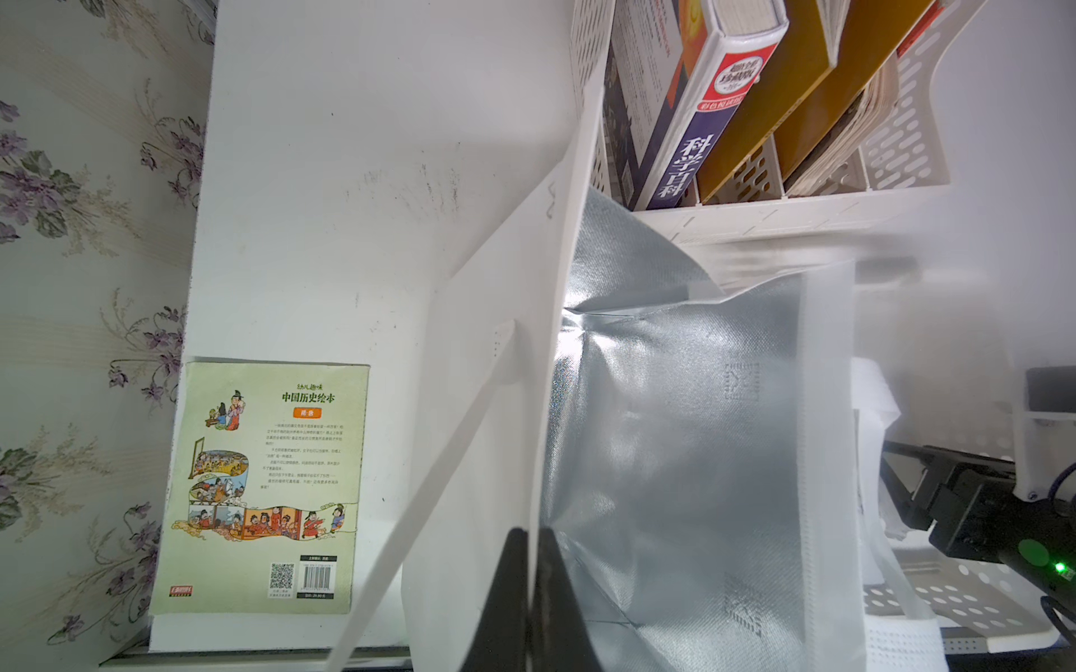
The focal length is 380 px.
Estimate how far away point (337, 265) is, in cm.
42.3
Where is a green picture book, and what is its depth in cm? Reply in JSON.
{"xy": [267, 453], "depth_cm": 39.1}
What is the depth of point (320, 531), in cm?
38.2
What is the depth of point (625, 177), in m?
0.393
